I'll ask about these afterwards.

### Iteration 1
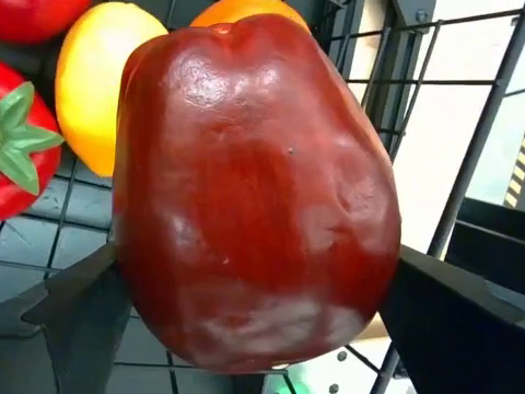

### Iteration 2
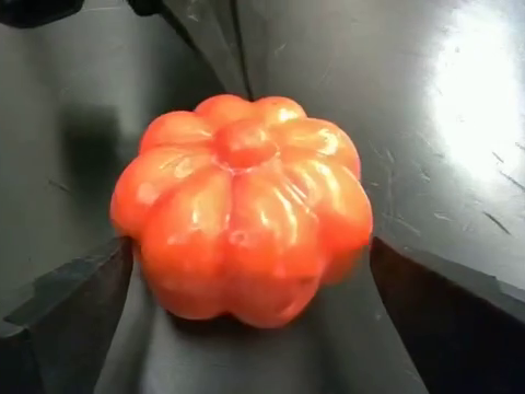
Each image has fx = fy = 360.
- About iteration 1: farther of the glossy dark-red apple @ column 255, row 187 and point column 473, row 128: Point column 473, row 128.
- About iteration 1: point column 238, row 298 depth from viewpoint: 7.7 cm.
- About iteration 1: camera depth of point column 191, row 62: 7.1 cm.
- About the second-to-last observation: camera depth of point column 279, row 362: 9.0 cm.
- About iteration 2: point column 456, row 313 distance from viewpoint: 7.8 cm.
